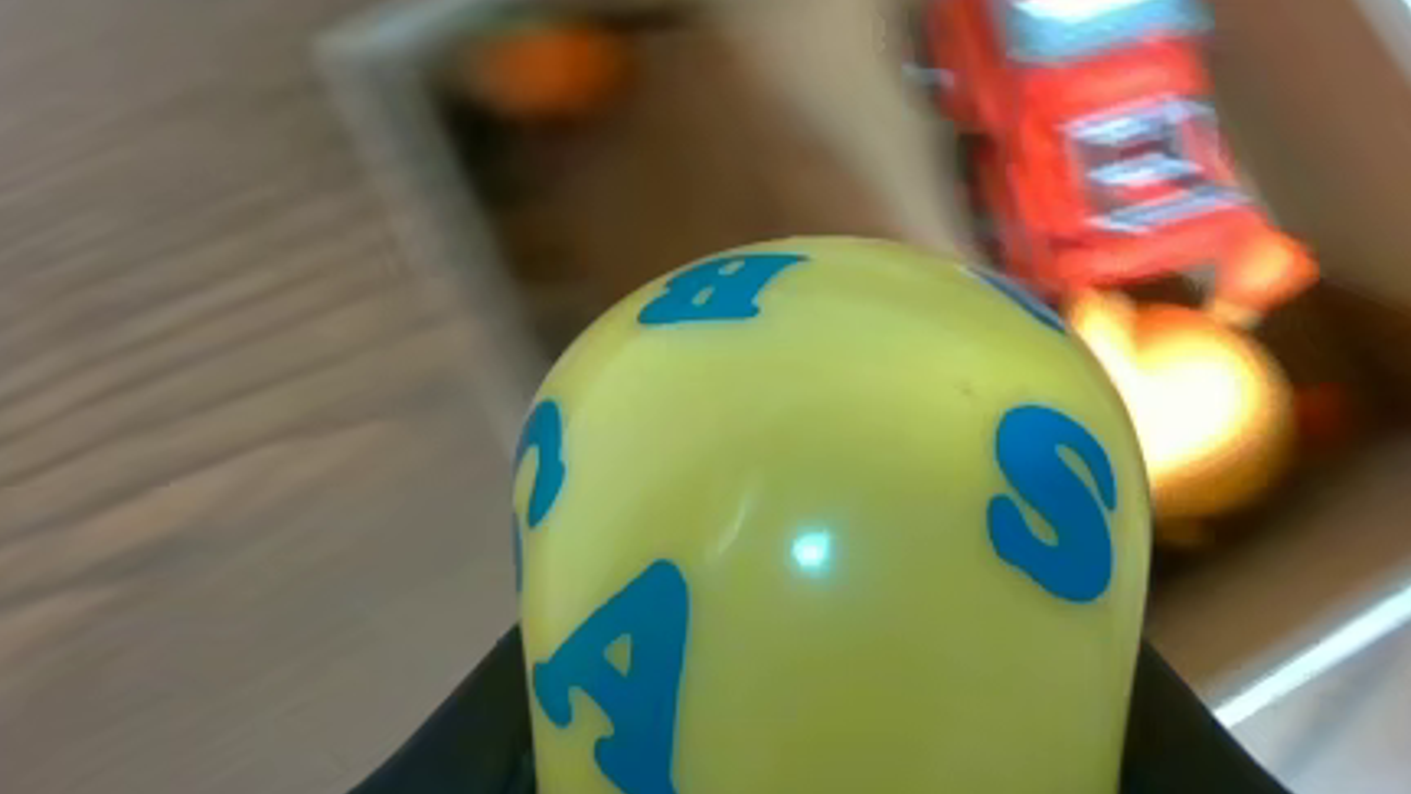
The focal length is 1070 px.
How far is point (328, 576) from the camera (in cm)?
28.2
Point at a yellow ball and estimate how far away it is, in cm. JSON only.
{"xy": [837, 521], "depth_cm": 6.2}
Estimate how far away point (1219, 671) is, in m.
0.203
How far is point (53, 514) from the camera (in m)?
0.285
